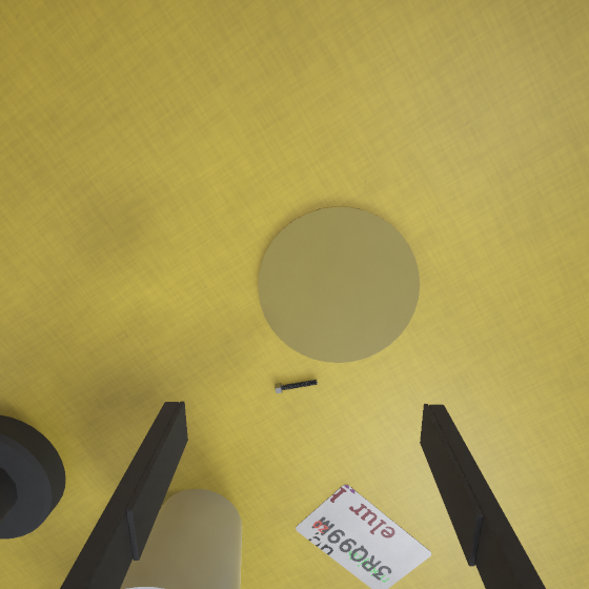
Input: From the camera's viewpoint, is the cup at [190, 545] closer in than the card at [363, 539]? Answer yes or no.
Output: Yes
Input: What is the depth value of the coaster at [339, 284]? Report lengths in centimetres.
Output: ~26.1 cm
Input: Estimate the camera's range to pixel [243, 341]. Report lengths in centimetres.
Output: ~27.9 cm
